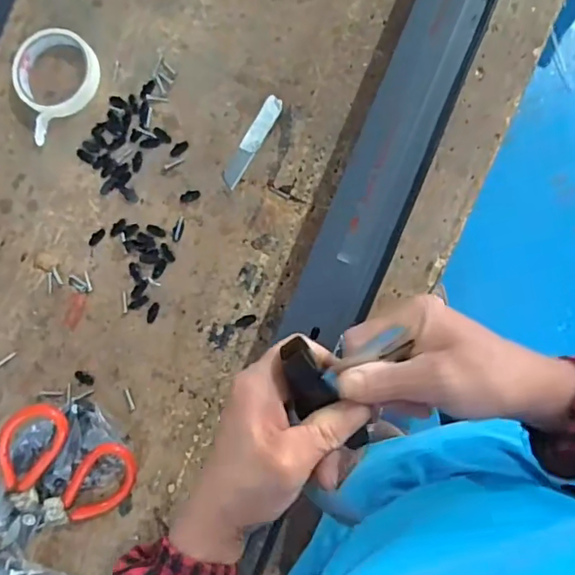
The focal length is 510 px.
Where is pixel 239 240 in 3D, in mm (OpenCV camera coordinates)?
(-50, -49, 533)

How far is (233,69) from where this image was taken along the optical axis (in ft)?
1.78

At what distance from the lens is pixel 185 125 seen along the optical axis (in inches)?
21.51

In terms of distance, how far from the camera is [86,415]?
1.701ft

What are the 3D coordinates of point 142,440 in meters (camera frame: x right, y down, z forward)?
(-0.151, 0.160, 0.533)

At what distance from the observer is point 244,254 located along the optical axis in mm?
532

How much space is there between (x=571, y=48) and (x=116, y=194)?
1276mm

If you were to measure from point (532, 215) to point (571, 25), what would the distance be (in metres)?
0.50

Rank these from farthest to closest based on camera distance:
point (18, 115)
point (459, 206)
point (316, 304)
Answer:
point (18, 115) → point (459, 206) → point (316, 304)

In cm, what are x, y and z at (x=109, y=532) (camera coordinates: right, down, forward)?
(-18.4, 25.3, 52.8)

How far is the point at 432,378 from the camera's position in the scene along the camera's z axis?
28.6 cm

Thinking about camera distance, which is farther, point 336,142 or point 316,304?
point 336,142

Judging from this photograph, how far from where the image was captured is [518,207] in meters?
1.53

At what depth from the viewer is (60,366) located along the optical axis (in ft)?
1.80

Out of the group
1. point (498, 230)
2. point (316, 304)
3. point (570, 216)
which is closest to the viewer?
point (316, 304)

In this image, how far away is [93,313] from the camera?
54.5cm

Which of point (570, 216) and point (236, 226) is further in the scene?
point (570, 216)

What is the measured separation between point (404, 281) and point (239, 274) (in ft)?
0.55

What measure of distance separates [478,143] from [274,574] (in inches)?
18.54

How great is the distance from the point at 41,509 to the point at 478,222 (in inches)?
58.34

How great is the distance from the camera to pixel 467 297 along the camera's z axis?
5.747 ft

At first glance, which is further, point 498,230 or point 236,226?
point 498,230

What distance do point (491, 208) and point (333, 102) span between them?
121.9 centimetres
